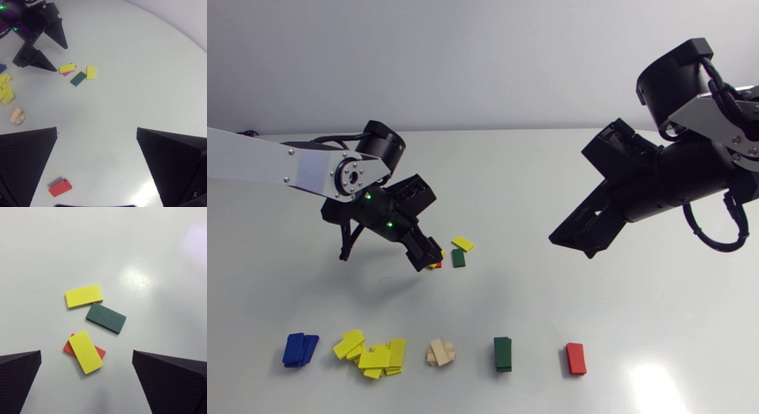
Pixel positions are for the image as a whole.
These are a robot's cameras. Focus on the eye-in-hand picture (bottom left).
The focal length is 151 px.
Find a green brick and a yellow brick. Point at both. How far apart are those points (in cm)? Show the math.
Green brick: pixel (105, 317), depth ≈ 16.8 cm
Yellow brick: pixel (85, 352), depth ≈ 15.2 cm
Difference across the image ≈ 4.3 cm
Depth difference = 16.8 - 15.2 = 1.6 cm
Total distance = sqrt(difference across the image^2 + depth difference^2) = sqrt(4.3^2 + 1.6^2) = 4.6 cm
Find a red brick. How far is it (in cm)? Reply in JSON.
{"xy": [68, 348], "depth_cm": 15.9}
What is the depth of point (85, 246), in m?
0.208
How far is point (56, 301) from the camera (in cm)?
18.2
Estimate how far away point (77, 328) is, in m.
0.170
